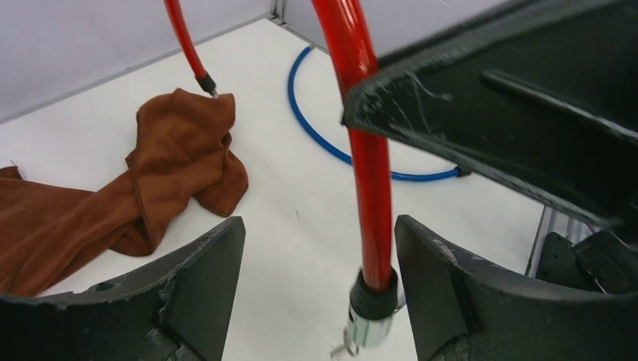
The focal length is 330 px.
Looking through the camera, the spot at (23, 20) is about 42.8 cm away.
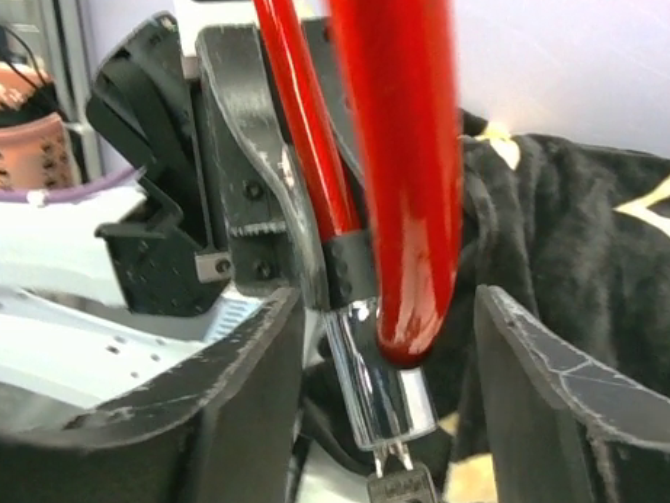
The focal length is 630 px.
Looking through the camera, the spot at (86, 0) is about 63.7 cm away.
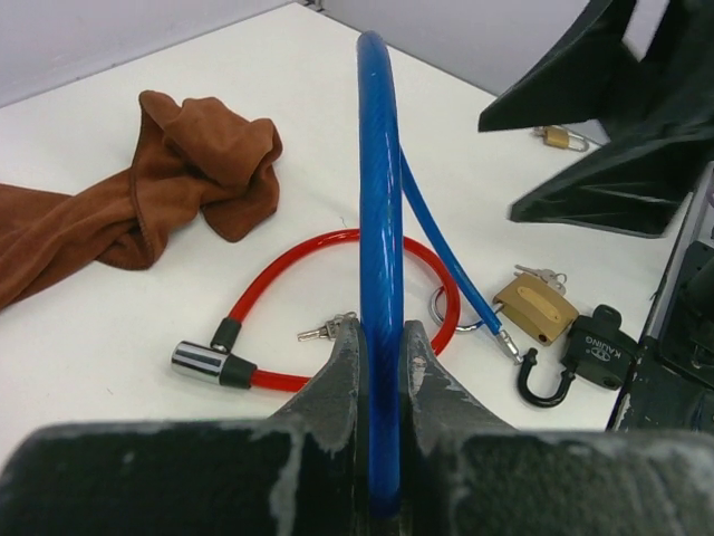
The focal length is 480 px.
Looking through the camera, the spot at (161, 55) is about 68.0 cm away.
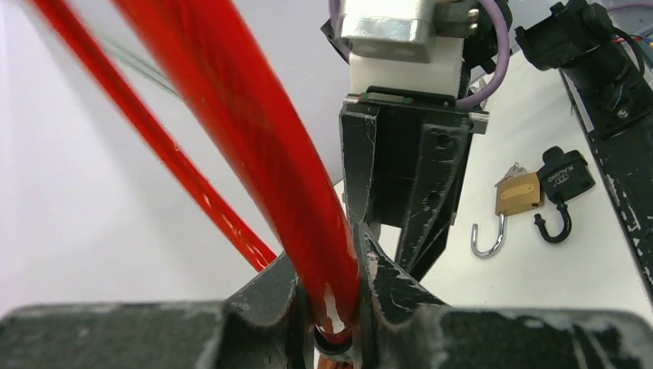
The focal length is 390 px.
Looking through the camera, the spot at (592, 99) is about 50.2 cm away.
